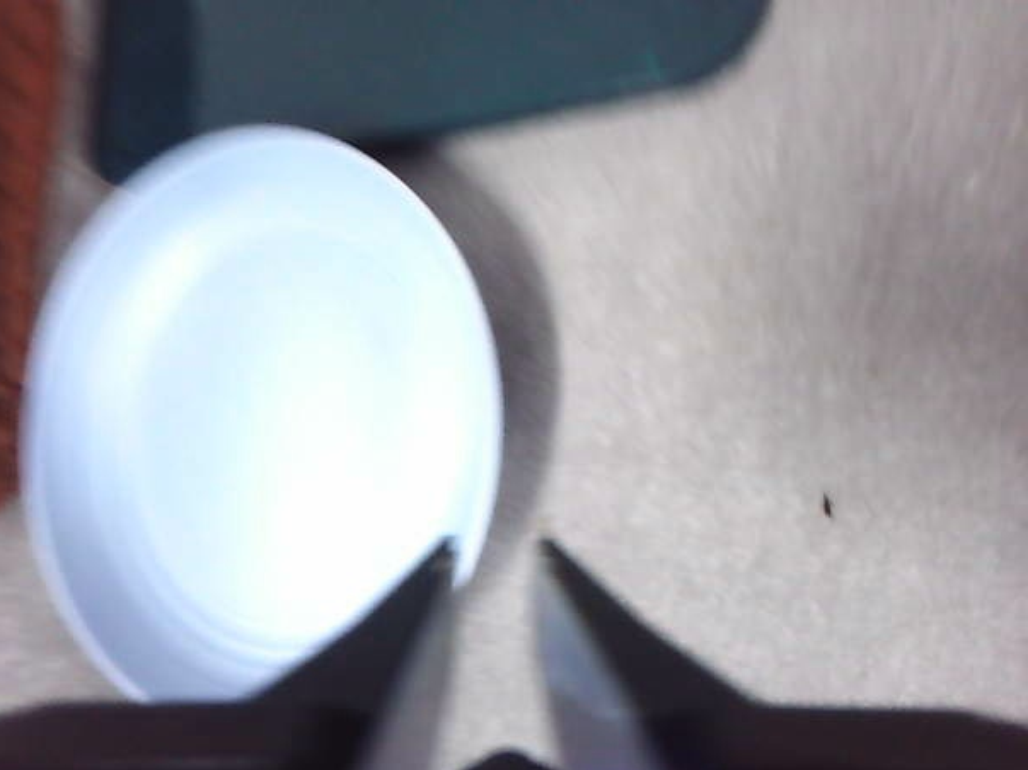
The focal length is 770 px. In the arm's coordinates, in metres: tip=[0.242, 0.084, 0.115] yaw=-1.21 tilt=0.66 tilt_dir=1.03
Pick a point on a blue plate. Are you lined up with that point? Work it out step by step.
Blue plate: at (244, 394)
Going straight down, the gripper lands at: (659, 557)
Error right in the picture ≈ -0.152 m
Error up in the picture ≈ 0.054 m
Picture right, in the arm's axes = (cos(yaw), sin(yaw)) = (cos(-1.21), sin(-1.21)) = (0.353, -0.936)
Picture up, in the arm's axes = (-sin(yaw), cos(yaw)) = (0.936, 0.353)
Move = error right × picture right + error up × picture up = -0.152 × (0.353, -0.936) + 0.054 × (0.936, 0.353) = (-0.003, 0.161) m
New position = tip + move = (0.242, 0.084) + (-0.003, 0.161) = (0.239, 0.245) m
Length of the move = √((-0.003)² + 0.161²) = 0.161 m
Lined up (within 0.02 m)? 0.161 ≥ 0.02, so no
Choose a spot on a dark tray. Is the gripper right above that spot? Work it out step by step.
Dark tray: at (447, 67)
Going straight down, the gripper lands at: (659, 557)
Error right in the picture ≈ -0.064 m
Error up in the picture ≈ 0.157 m
Picture right, in the arm's axes = (cos(yaw), sin(yaw)) = (cos(-1.21), sin(-1.21)) = (0.353, -0.936)
Picture up, in the arm's axes = (-sin(yaw), cos(yaw)) = (0.936, 0.353)
Move = error right × picture right + error up × picture up = -0.064 × (0.353, -0.936) + 0.157 × (0.936, 0.353) = (0.124, 0.115) m
New position = tip + move = (0.242, 0.084) + (0.124, 0.115) = (0.366, 0.199) m
Length of the move = √(0.124² + 0.115²) = 0.169 m
Lined up (within 0.02 m)? 0.169 ≥ 0.02, so no
